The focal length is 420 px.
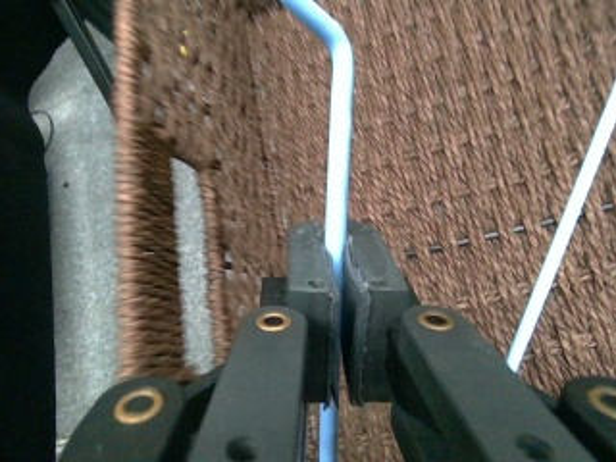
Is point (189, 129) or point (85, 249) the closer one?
point (189, 129)

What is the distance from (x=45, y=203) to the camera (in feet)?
3.403

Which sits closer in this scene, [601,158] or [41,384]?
[601,158]

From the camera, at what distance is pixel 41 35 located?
1.082m

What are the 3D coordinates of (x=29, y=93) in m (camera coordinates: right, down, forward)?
(-0.811, -0.402, 1.166)

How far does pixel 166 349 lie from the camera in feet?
0.414

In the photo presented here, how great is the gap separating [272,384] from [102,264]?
105.6cm

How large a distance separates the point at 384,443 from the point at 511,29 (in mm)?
215

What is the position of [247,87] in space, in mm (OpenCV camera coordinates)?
(-36, -85, 245)

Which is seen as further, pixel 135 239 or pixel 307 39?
pixel 307 39

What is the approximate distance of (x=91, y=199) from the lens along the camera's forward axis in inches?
41.11

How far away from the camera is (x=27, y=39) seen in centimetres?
105.9

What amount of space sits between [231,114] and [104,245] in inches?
36.05

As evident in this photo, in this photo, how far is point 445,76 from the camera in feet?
0.738

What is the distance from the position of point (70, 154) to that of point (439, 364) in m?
1.264

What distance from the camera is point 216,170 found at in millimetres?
182

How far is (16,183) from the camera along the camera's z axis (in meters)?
0.963

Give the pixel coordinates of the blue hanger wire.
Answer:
(341, 143)
